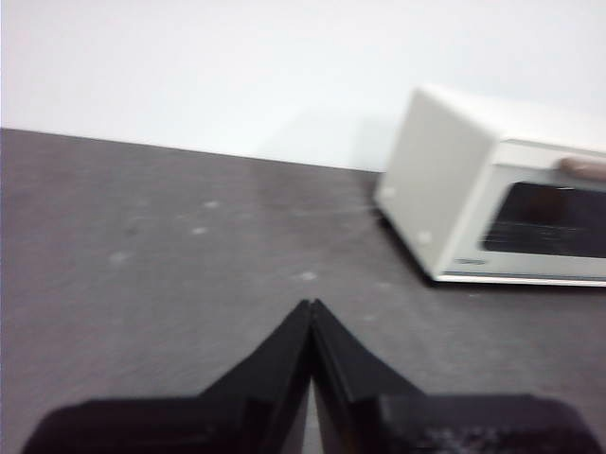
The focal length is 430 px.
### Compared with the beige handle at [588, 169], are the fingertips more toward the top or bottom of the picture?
Bottom

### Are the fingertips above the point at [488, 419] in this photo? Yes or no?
Yes

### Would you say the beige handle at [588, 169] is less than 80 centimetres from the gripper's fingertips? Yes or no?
Yes

